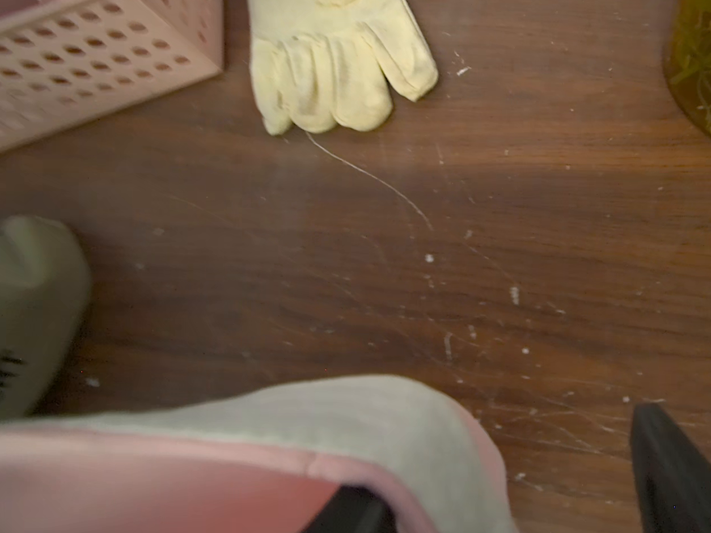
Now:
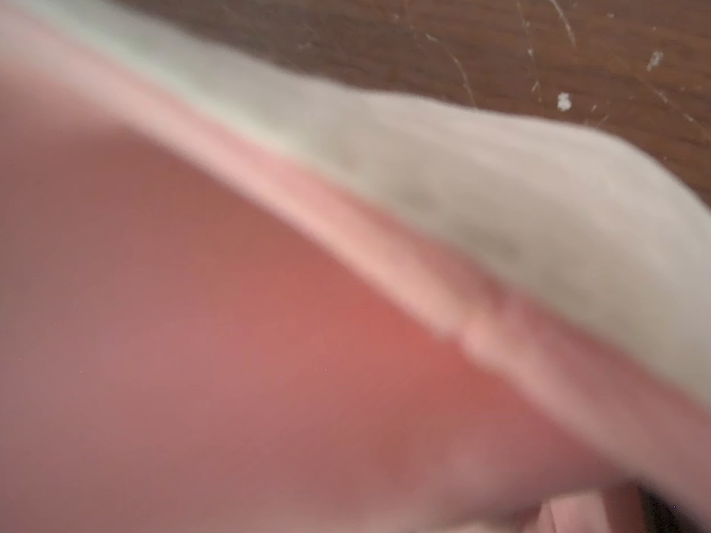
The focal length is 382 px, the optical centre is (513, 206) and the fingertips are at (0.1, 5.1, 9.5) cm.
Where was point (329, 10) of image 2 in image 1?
[311, 230]
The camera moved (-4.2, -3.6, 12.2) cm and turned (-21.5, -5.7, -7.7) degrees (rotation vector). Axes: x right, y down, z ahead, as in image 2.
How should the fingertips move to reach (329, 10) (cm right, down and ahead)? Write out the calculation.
In image 1: (311, 230)
Lens distortion: small, but non-square pixels can throw off triangulation
Estimated depth ≈ 13.1 cm
Right of the camera ≈ -6.4 cm
Down from the camera ≈ -6.3 cm
From the fingertips = (right, down, depth) - fingertips = (-6.4, -6.3, 13.1) - (0.1, 5.1, 9.5) = (-6.5, -11.4, 3.6) cm
Between the fingers? no
